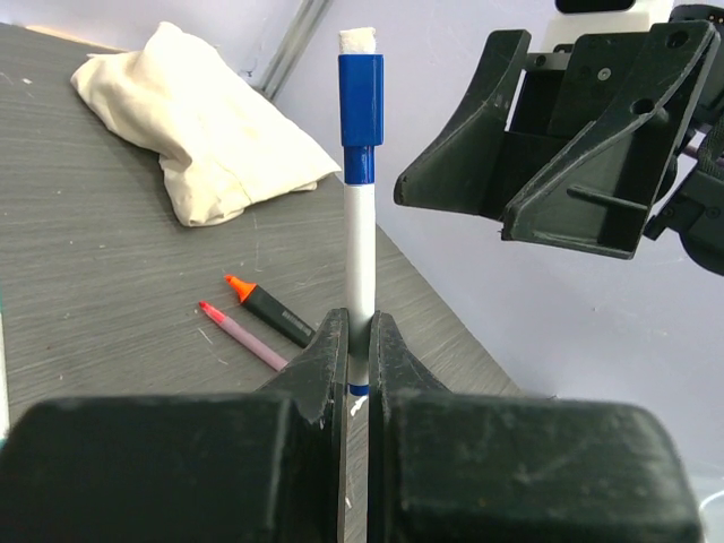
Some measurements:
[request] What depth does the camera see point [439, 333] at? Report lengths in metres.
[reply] Roughly 0.582 metres.
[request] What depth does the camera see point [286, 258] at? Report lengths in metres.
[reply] Roughly 0.496 metres.
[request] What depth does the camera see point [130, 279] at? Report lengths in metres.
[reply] Roughly 0.353 metres.
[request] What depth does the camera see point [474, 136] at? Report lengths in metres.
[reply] Roughly 0.225 metres.
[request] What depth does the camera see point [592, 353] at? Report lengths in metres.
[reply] Roughly 0.613 metres.
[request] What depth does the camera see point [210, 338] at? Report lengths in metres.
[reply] Roughly 0.361 metres.
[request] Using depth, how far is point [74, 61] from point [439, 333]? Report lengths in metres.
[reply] Roughly 0.548 metres.
